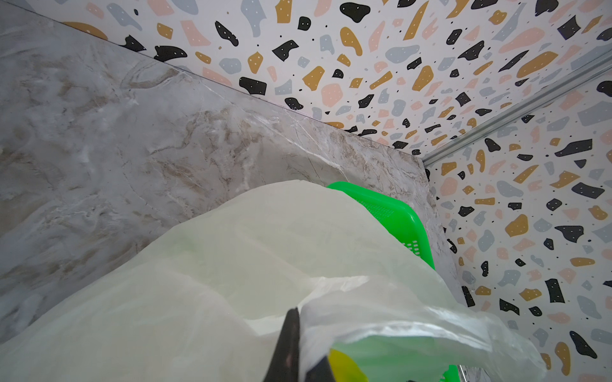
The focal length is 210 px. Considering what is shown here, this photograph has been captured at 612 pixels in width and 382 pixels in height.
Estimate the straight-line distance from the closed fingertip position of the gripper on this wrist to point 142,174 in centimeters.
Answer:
30.6

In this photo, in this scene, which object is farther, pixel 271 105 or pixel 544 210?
pixel 544 210

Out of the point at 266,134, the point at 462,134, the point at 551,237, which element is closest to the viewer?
the point at 266,134

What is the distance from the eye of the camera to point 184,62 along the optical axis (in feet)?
1.28

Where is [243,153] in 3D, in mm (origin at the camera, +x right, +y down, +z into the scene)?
(-106, -81, 387)

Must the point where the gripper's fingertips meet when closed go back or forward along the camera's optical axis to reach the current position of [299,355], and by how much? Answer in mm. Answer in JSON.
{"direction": "back", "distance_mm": 23}

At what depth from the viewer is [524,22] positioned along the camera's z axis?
15.58 inches

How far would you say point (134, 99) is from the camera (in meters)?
0.32

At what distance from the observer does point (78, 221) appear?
0.799ft

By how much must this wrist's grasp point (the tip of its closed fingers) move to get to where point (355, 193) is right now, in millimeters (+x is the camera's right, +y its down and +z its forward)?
(93, -64, 277)

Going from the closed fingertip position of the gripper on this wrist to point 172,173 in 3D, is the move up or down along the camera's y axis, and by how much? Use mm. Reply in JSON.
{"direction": "up", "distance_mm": 90}

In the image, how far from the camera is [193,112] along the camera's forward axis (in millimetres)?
361

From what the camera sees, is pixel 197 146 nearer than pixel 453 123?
Yes

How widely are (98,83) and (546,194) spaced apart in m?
0.97

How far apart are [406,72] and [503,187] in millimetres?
455

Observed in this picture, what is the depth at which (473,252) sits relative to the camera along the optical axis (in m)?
0.68

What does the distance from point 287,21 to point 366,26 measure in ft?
0.45

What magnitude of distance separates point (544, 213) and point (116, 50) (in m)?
0.98

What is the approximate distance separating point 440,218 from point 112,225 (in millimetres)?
879

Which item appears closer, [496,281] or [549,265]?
[549,265]

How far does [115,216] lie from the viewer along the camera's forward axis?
26.2cm

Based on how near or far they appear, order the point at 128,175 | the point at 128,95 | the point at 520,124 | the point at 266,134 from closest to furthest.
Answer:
1. the point at 128,175
2. the point at 128,95
3. the point at 266,134
4. the point at 520,124

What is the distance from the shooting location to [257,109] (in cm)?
43.9

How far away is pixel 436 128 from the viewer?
65.3 cm

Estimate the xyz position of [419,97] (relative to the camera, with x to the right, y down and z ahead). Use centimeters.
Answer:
(29.3, -24.4, 53.4)

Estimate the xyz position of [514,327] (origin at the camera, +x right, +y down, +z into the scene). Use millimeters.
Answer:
(588, 323, 591)

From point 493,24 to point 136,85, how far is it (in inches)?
24.48
